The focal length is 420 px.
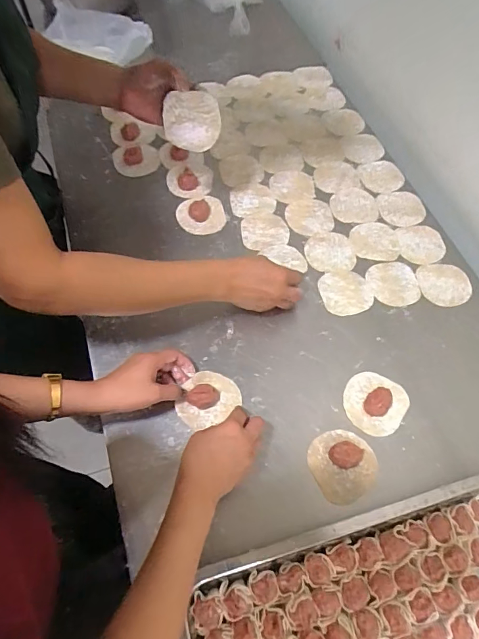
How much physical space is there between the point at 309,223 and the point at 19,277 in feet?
1.536

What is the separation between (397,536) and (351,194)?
550 millimetres

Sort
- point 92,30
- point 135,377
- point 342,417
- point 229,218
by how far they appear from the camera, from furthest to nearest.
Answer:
1. point 92,30
2. point 229,218
3. point 342,417
4. point 135,377

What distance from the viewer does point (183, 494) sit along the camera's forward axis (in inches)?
16.34

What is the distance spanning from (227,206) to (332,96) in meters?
0.356

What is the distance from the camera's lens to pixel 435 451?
538 millimetres

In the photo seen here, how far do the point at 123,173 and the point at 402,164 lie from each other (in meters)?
0.599

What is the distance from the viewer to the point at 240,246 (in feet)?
2.299

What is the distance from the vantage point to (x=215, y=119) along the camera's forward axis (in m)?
0.609

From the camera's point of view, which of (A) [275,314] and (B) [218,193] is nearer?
(A) [275,314]

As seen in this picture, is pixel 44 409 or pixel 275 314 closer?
pixel 44 409

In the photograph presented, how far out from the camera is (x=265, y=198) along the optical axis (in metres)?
0.753

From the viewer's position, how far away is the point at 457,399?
568mm

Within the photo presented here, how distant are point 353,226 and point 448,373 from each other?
28.2cm

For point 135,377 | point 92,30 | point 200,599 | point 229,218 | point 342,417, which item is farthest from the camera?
point 92,30

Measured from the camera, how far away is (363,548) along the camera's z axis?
0.455 metres

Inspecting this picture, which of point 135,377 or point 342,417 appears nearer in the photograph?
point 135,377

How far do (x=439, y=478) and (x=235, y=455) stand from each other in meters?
0.265

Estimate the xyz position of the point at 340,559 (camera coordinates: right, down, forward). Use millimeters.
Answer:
(108, 256, 447)

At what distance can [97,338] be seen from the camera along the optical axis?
1.983ft

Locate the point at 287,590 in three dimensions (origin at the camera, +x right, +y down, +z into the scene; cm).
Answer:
(5.0, 28.1, 43.2)

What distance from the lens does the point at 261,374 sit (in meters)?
0.585

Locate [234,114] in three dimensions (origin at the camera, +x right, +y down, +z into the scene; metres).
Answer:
(-0.009, -0.409, 0.858)
